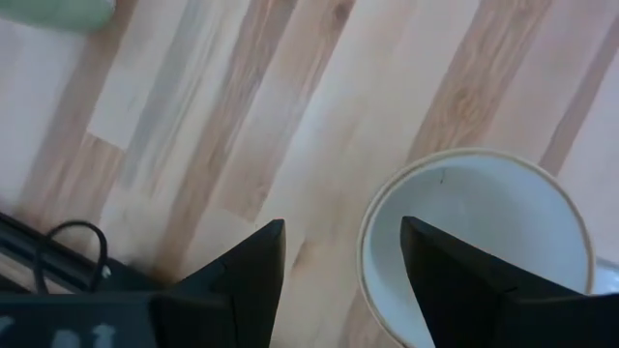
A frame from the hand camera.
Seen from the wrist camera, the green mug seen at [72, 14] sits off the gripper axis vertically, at 0.091m up.
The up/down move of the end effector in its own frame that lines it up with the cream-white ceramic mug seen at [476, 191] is 0.037m down.
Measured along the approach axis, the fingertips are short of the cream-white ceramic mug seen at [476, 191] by 0.124m.
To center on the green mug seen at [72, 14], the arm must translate left.
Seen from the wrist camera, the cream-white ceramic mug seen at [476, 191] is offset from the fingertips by 0.115m right.
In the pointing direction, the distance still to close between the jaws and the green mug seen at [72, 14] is 0.167m.
